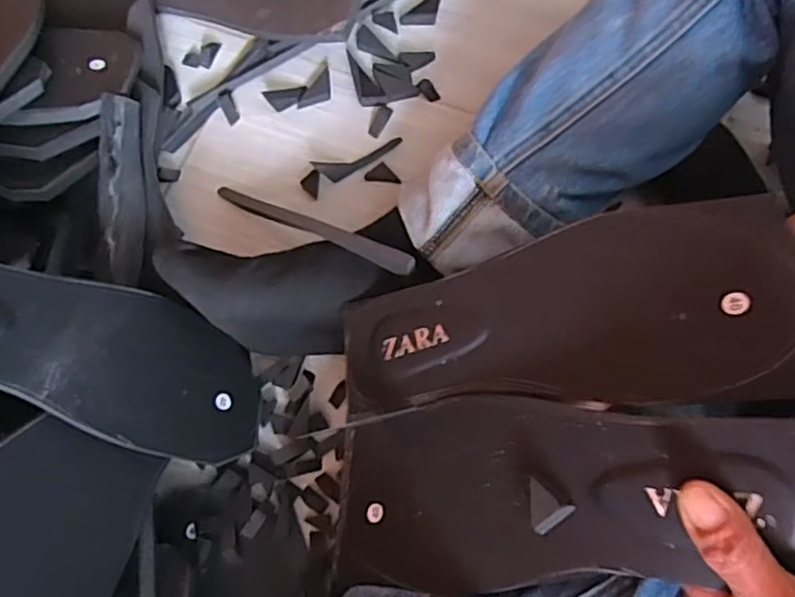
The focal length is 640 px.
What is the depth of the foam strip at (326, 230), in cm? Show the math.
Edge pixels: (220, 187), (413, 268)
Real size ~ 15.2 cm
Size in pixels = sqrt((413 - 220)**2 + (268 - 187)**2) = 209 px
Depth = focal length * real size / size in pixels = 640 * 15.2 / 209 = 46.5 cm
